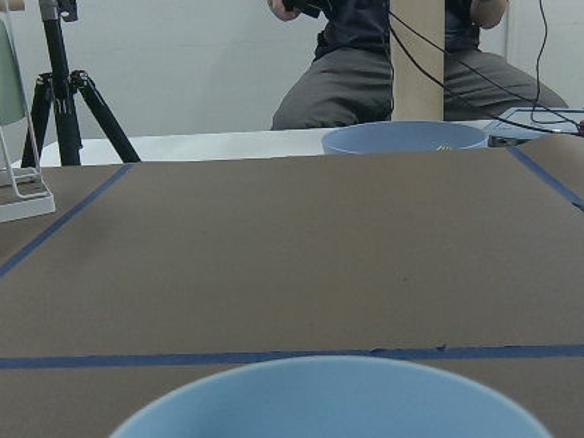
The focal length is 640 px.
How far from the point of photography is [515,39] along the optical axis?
241.4cm

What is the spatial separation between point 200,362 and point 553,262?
22.0 centimetres

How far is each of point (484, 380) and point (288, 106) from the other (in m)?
1.208

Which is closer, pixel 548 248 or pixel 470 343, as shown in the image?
pixel 470 343

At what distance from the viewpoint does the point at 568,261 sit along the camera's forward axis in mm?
385

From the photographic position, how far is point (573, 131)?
3.352ft

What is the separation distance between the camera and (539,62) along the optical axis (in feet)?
8.009

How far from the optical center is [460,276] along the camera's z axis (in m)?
0.375

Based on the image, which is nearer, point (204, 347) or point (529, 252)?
point (204, 347)

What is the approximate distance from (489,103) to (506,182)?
954 mm

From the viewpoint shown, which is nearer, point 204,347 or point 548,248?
point 204,347

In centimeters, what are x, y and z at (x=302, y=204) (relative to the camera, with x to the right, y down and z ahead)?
(0.8, -1.2, 52.2)

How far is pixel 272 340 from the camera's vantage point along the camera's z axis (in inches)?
12.47

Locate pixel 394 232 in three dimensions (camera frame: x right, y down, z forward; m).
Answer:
(0.072, 0.009, 0.451)

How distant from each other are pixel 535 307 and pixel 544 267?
54 millimetres

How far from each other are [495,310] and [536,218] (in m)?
0.151

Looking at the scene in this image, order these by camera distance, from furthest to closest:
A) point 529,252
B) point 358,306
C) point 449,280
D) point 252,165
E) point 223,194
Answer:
point 252,165
point 223,194
point 529,252
point 449,280
point 358,306

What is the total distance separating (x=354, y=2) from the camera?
1.564 m

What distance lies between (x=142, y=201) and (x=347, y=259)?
0.742 feet

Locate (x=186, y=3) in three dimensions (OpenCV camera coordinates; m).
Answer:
(-0.390, -0.800, 2.381)

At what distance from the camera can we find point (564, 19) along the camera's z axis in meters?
2.396

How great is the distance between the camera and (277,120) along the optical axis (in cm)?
143.7

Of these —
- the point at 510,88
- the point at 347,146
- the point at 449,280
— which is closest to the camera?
the point at 449,280
